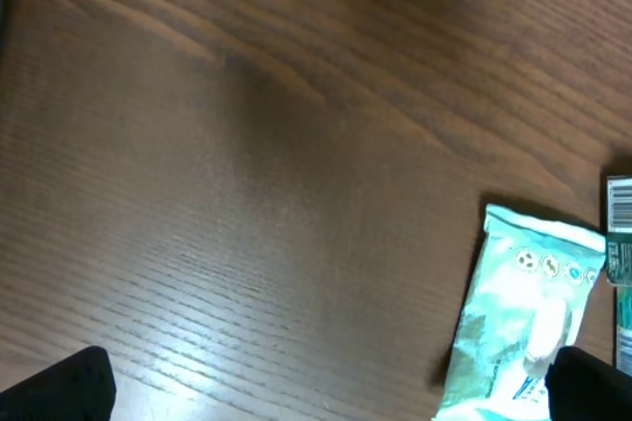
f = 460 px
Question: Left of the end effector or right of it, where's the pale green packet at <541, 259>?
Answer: right

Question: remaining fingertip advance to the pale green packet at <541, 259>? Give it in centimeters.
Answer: 13.8 cm

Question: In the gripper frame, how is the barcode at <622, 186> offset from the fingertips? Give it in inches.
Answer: right: 6.8 in; down: 1.1 in; forward: 6.7 in

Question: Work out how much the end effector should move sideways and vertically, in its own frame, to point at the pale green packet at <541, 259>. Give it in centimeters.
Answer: right: 11.6 cm; down: 5.7 cm

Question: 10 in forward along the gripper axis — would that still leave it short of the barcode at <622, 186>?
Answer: no

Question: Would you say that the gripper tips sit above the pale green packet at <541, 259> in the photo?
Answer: no

